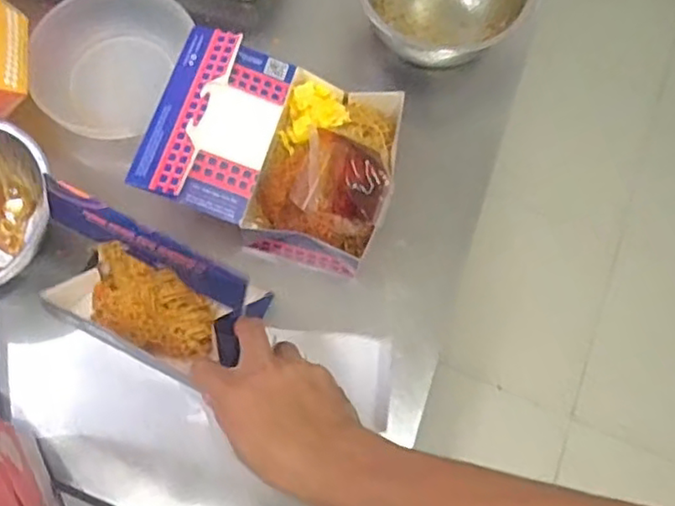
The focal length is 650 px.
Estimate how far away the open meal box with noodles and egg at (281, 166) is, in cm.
61.2
